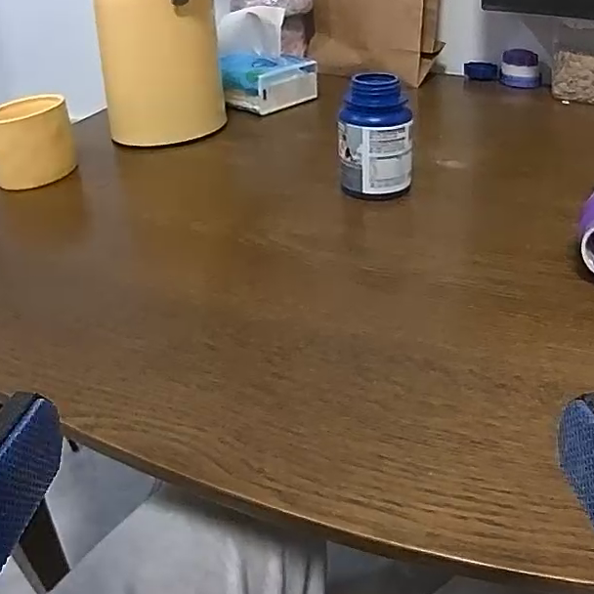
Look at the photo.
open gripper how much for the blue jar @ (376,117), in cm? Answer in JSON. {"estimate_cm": 6.1}
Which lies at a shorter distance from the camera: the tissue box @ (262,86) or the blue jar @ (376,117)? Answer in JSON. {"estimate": "blue jar"}
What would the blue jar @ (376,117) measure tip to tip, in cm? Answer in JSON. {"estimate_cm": 10.4}
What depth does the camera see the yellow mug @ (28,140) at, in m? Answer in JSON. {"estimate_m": 0.548}
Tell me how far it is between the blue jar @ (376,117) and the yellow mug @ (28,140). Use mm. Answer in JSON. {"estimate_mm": 342}
